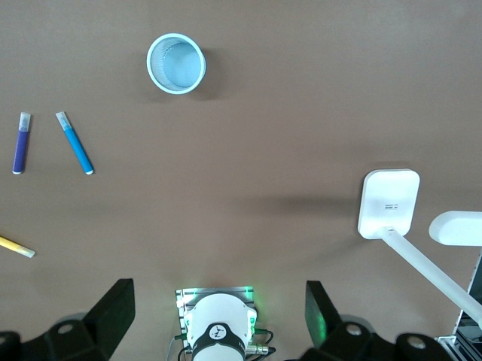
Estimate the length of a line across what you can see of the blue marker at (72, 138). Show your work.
Actual span ≈ 13.5 cm
Edges: (59, 112), (90, 174)
Span in pixels = √((90 - 59)² + (174 - 112)²) = 69 px
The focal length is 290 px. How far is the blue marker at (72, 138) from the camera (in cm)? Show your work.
Distance from the camera = focal length × actual span / span in pixels = 290 × 13.5 / 69 = 56.7 cm
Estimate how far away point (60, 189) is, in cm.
62.6
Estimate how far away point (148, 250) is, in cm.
68.8
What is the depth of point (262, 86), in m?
0.566
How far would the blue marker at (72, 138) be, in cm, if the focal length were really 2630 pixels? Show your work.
Distance from the camera = focal length × actual span / span in pixels = 2630 × 13.5 / 69 = 514.6 cm
